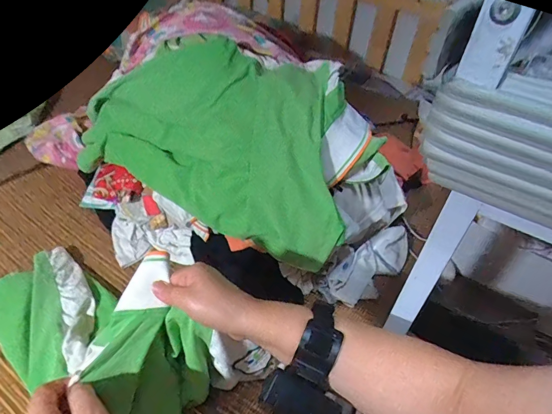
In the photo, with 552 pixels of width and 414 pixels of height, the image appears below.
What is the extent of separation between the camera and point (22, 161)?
795 millimetres

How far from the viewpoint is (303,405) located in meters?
0.339

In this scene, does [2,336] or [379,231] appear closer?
[2,336]

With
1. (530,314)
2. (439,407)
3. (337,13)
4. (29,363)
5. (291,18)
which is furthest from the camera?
(291,18)

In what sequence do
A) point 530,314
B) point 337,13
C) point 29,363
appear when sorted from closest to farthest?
point 29,363 < point 530,314 < point 337,13

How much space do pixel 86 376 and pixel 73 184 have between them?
1.698 ft

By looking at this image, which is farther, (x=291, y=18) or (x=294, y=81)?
(x=291, y=18)

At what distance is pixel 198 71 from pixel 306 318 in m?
0.403

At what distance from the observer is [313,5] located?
1072 millimetres

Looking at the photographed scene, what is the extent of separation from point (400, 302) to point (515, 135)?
0.754 feet

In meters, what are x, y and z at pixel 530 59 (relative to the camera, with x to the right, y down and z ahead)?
(0.209, -0.121, 0.305)

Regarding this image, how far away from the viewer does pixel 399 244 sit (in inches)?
25.23

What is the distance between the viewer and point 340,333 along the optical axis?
0.346m

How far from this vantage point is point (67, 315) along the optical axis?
0.546 metres

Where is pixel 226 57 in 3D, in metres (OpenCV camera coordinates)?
(-0.073, -0.222, 0.552)

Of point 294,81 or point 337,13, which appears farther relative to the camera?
point 337,13

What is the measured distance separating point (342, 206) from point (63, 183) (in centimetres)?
56.7

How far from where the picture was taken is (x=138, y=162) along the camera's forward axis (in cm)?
62.3

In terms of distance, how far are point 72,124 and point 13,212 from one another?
221 mm

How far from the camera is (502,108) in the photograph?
0.224 m

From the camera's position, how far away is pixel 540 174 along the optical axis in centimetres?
22.6

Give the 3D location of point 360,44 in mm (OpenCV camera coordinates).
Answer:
(235, -450, 1033)

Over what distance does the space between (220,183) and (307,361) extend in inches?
11.58
